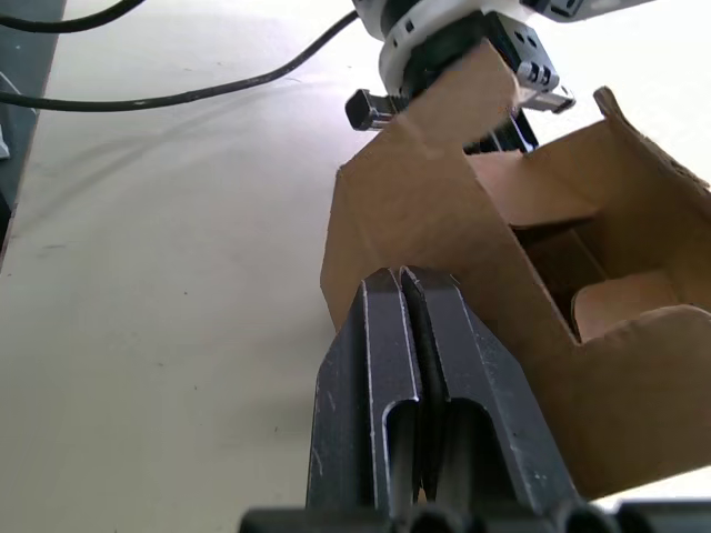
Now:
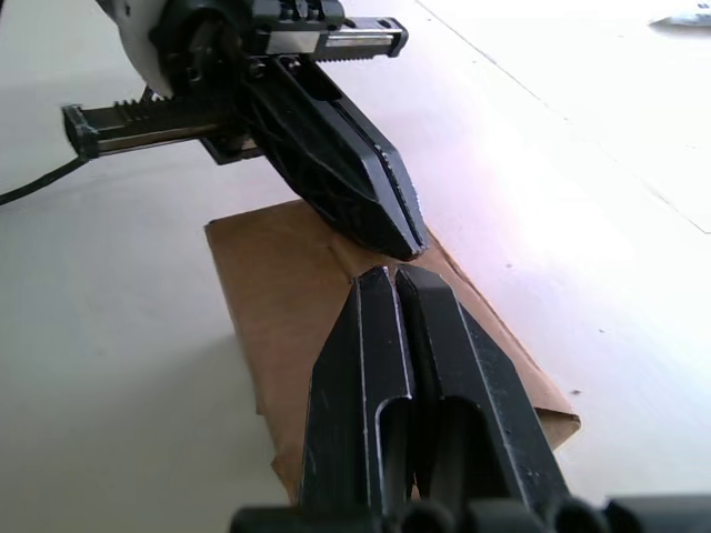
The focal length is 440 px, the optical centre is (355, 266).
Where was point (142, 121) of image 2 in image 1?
moved
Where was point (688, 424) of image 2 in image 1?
out of view
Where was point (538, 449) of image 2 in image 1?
on the gripper
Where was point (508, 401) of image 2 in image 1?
on the gripper
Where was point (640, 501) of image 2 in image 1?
on the gripper
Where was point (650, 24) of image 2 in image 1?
out of view
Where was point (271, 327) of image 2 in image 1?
hidden
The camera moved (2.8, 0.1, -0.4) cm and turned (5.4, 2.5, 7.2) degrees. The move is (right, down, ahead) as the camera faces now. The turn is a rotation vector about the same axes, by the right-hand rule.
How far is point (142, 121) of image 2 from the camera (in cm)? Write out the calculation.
Same point in image 1: it moved, so can't triangulate
Depth ~ 12.6 cm
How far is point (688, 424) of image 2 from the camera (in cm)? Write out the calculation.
Same point in image 1: out of view, so can't triangulate
Depth ~ 16.1 cm
